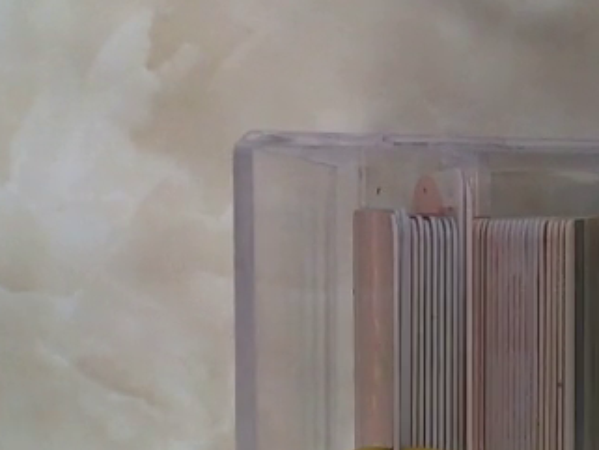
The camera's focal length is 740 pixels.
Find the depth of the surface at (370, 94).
18 centimetres from the camera.
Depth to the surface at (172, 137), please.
I'd say 18 centimetres.
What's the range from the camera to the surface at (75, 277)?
I'd say 18 centimetres.
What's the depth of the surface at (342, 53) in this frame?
Roughly 18 centimetres from the viewpoint.
